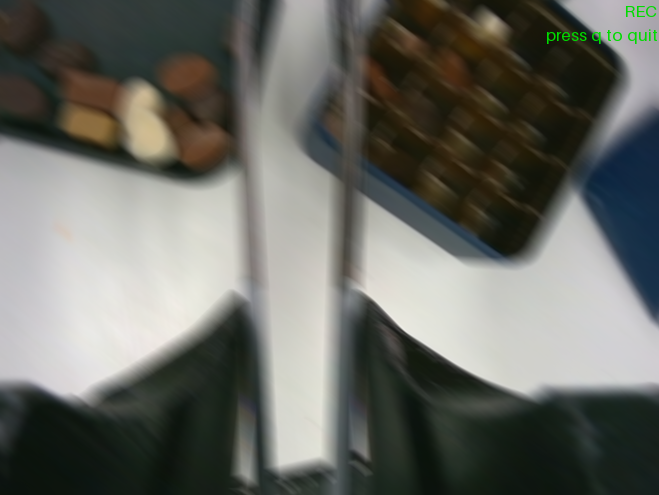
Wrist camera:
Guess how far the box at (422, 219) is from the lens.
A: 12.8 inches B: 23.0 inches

A

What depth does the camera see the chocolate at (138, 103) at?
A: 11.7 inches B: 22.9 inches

A

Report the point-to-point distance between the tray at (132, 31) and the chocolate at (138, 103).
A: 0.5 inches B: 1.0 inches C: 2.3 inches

C

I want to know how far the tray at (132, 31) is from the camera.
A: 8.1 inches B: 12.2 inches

B

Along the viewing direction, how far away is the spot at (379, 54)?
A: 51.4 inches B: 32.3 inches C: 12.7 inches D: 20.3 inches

C

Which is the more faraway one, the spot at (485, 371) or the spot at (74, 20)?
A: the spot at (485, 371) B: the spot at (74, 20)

A

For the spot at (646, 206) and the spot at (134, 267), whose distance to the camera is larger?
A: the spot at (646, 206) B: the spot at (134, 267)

A

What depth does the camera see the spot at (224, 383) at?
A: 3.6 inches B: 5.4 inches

A

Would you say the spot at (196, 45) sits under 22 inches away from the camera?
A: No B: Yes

B

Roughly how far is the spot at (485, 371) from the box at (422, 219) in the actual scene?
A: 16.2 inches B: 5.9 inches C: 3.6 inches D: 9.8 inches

B

